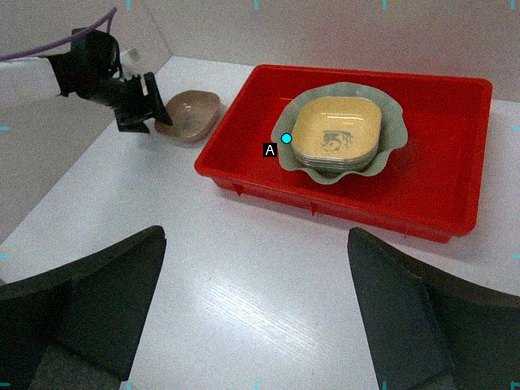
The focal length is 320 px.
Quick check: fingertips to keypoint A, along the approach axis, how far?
361mm.
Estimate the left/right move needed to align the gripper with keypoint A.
Right 38mm.
